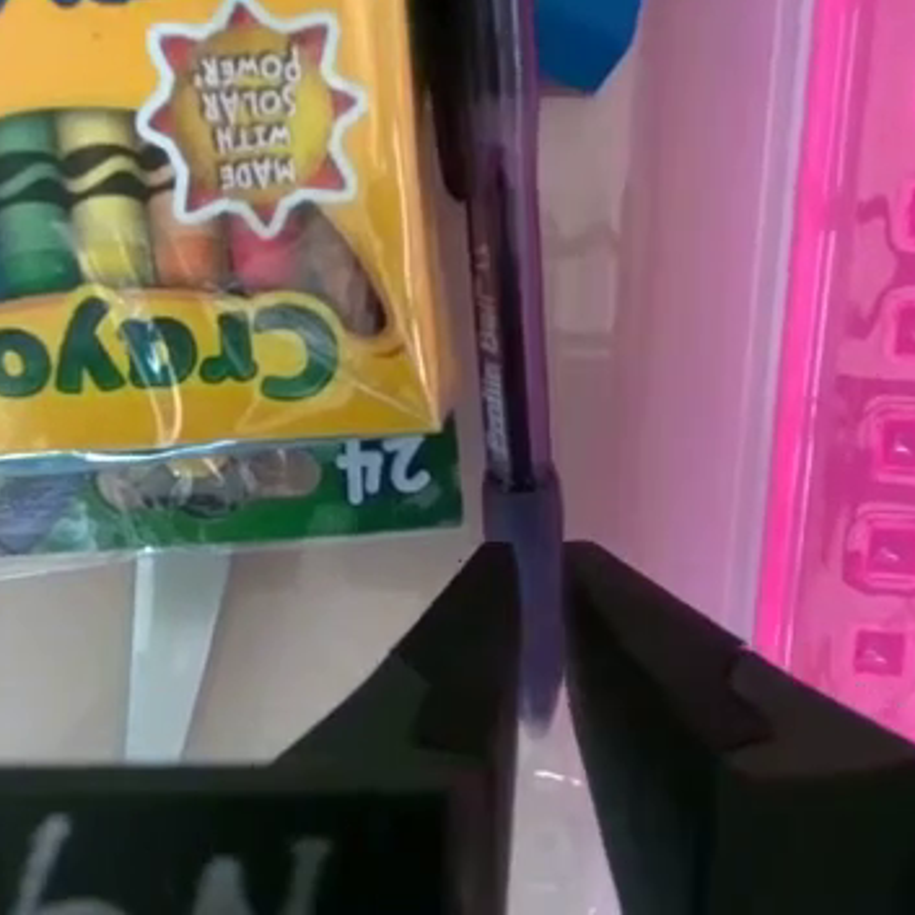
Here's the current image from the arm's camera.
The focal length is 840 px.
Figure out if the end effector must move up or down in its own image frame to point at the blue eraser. up
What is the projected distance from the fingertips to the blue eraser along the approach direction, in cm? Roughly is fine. 3
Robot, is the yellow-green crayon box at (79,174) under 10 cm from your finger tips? Yes
